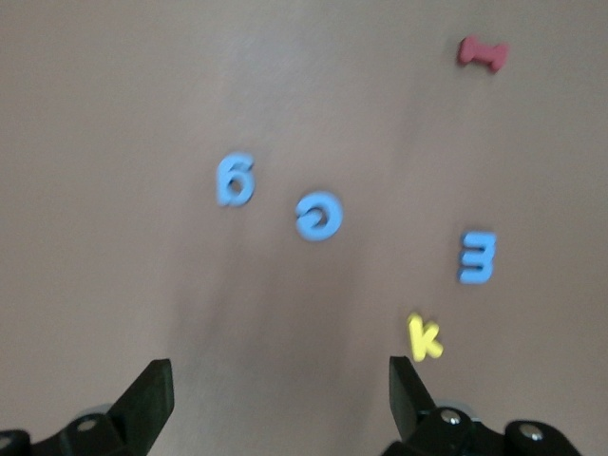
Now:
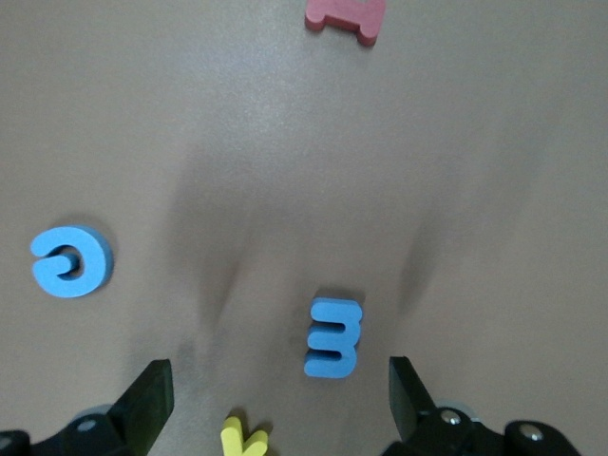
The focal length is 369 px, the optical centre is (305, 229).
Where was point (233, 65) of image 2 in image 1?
[414, 88]
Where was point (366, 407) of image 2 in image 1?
[494, 302]
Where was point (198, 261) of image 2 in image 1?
[392, 213]
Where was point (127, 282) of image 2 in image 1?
[349, 229]
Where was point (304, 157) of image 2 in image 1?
[457, 143]
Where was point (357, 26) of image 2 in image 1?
[491, 61]
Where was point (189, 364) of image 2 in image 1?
[386, 280]
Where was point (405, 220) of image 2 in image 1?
[517, 180]
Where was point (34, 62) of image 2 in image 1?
[296, 93]
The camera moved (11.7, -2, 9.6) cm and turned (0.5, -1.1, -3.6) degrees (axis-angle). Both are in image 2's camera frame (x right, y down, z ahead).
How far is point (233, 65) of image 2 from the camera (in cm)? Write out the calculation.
Same point in image 1: (414, 88)
Lens distortion: small
With the camera's turn undone = (414, 88) rotated by (-0.5, 1.1, 3.6) degrees = (430, 98)
Parallax in x = 430 - 233 = 197 px
Pixels from centre = 430 - 305 = 125 px
Depth = (focal length * move right - pixels from centre * move ahead) / parallax = (369 * 11.7 - 125 * 9.6) / 197 = (4317.3 - 1200) / 197 = 3117.3 / 197 = 15.8 cm
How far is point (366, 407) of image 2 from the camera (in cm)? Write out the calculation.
Same point in image 1: (494, 302)
Lens distortion: small
With the camera's turn undone = (494, 302) rotated by (-0.5, 1.1, 3.6) degrees = (498, 318)
Parallax in x = 498 - 366 = 132 px
Pixels from centre = 498 - 305 = 193 px
Depth = (focal length * move right - pixels from centre * move ahead) / parallax = (369 * 11.7 - 193 * 9.6) / 132 = (4317.3 - 1852.8) / 132 = 2464.5 / 132 = 18.7 cm
